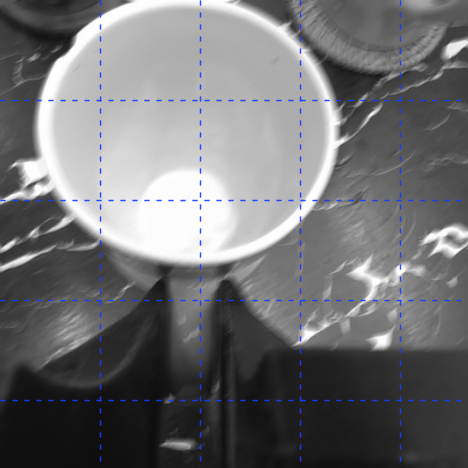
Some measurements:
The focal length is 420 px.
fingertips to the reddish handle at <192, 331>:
0.031 m
